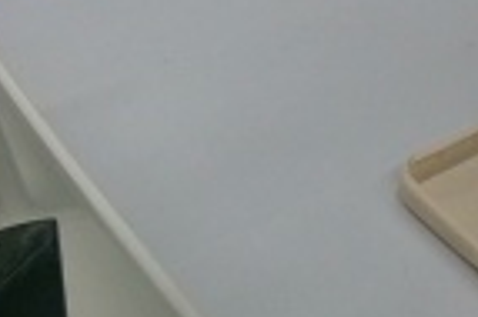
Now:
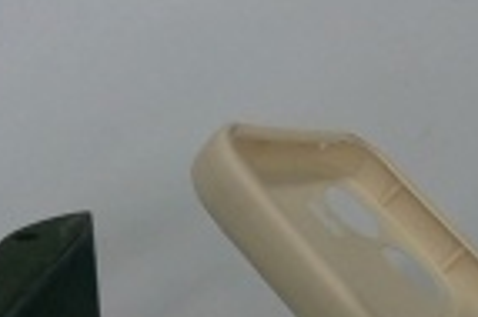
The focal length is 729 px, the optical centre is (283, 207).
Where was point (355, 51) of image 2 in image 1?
out of view
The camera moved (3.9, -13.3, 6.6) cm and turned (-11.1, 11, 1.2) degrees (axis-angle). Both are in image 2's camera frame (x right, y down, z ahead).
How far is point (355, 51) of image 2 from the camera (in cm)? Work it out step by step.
In image 1: out of view, so can't triangulate
Estimated depth ≈ 33.5 cm
